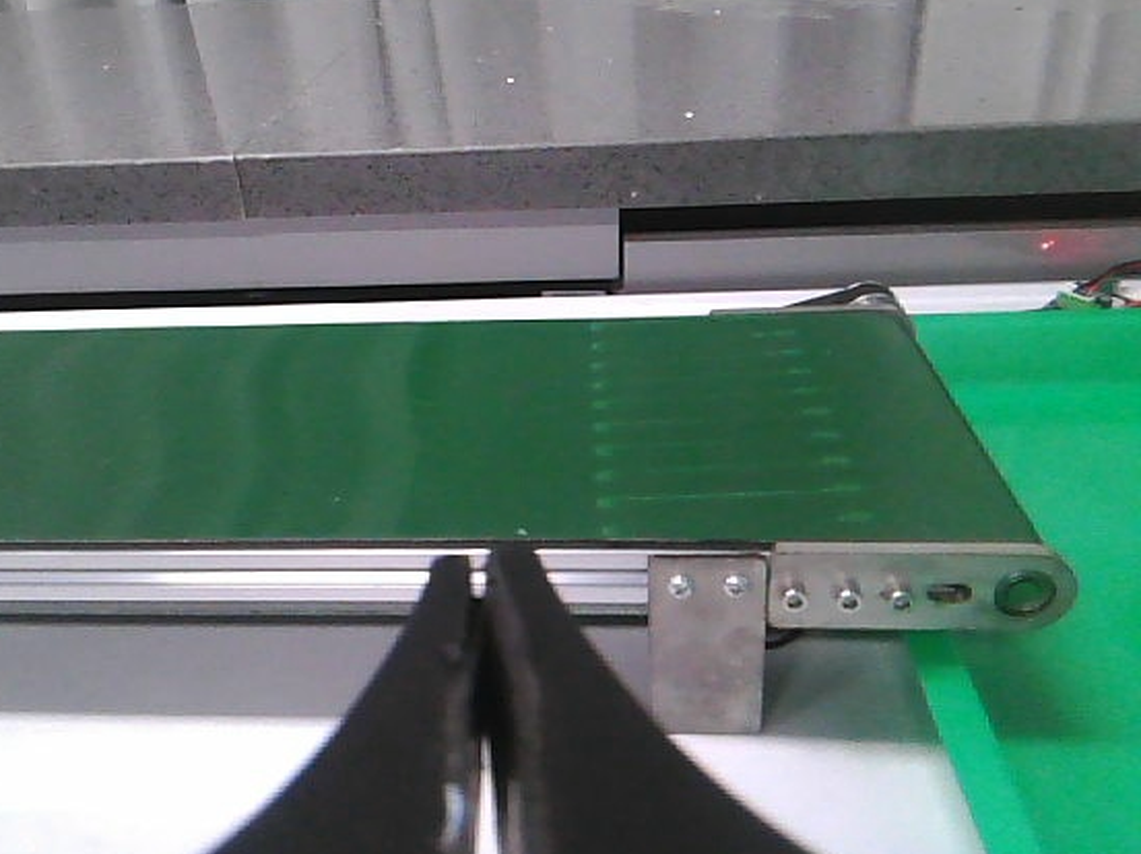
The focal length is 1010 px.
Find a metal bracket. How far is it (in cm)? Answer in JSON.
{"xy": [708, 599], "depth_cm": 29.7}
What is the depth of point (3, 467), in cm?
35.5
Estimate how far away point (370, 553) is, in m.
0.306
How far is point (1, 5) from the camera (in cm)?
127.3
